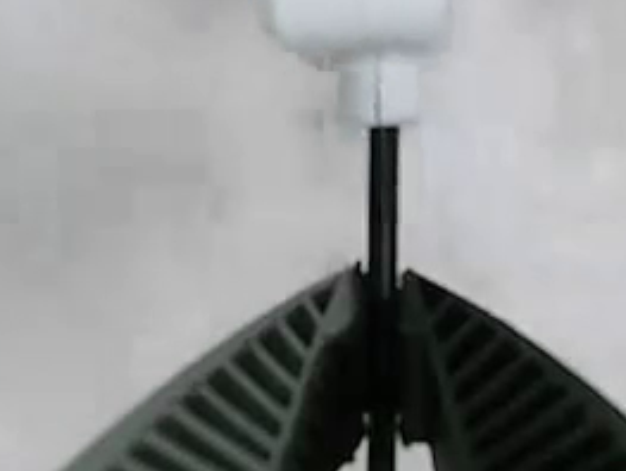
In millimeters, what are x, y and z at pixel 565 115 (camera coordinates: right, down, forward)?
(35, -17, 149)

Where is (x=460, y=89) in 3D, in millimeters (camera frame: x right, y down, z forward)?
(20, -20, 146)

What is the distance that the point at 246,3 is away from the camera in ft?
0.452

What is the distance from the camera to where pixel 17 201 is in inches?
6.26

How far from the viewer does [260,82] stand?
14.6 centimetres

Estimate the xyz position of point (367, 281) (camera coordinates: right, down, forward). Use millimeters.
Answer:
(7, 5, 130)

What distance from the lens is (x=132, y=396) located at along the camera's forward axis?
0.602ft

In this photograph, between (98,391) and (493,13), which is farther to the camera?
(98,391)

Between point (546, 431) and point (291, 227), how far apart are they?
0.066 metres

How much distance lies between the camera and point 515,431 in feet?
0.346

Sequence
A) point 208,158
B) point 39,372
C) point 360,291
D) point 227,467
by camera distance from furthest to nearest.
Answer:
point 39,372, point 208,158, point 360,291, point 227,467

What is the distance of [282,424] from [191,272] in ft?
0.218

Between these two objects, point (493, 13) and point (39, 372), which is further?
point (39, 372)

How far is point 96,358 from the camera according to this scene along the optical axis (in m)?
0.179

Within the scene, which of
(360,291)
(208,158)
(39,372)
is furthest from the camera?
(39,372)

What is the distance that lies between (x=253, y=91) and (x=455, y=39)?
0.093 feet

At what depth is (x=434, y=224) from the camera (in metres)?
0.161

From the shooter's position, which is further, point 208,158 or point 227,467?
point 208,158

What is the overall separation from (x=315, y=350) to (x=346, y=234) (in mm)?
50

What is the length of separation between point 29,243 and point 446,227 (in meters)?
0.061

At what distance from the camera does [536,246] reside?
6.47 inches

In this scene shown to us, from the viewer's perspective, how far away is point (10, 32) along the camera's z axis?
141 mm

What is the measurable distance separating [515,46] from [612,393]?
72 millimetres
